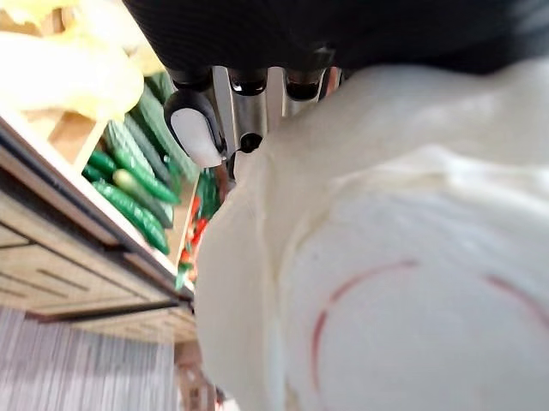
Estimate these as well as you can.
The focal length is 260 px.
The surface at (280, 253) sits 0.063 m from the camera.
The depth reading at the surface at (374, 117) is 0.063 m.
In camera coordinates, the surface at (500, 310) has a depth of 0.048 m.
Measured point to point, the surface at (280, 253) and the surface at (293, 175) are 0.021 m apart.
